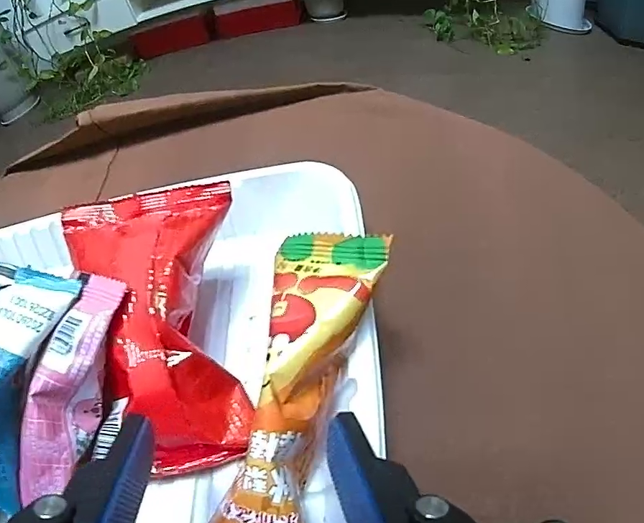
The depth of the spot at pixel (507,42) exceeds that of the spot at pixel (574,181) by 1020 millimeters.
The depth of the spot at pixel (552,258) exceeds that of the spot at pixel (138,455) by 80 millimeters.
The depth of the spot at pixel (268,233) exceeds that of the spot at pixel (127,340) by 73 millimeters.
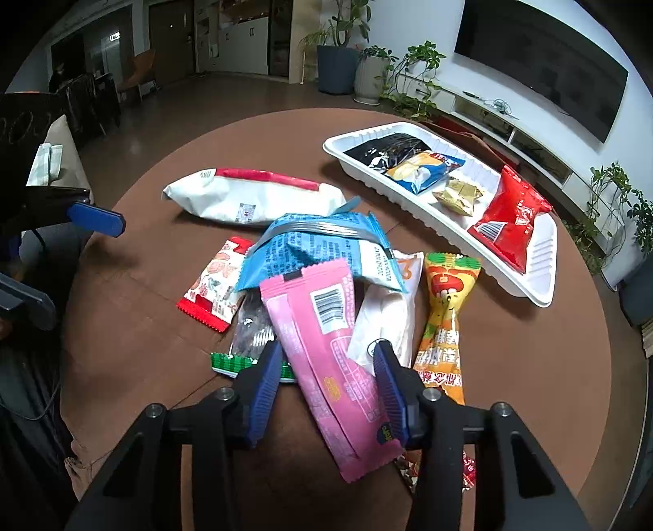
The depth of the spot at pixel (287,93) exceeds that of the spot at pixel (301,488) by 1597 millimeters.
